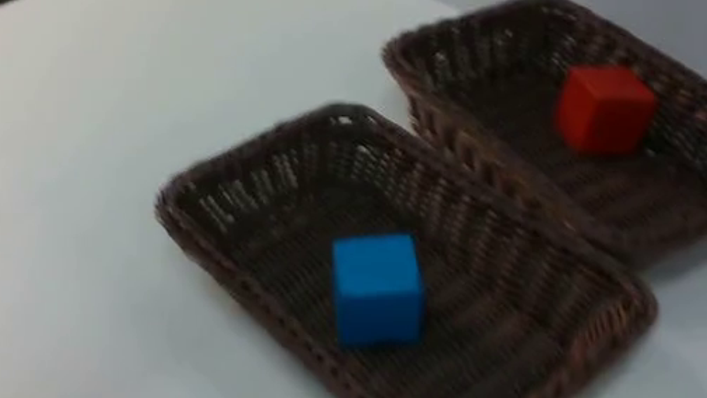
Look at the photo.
the red cube at (605, 108) range from camera	63.7 cm
width across the blue cube at (378, 287)	5.2 cm
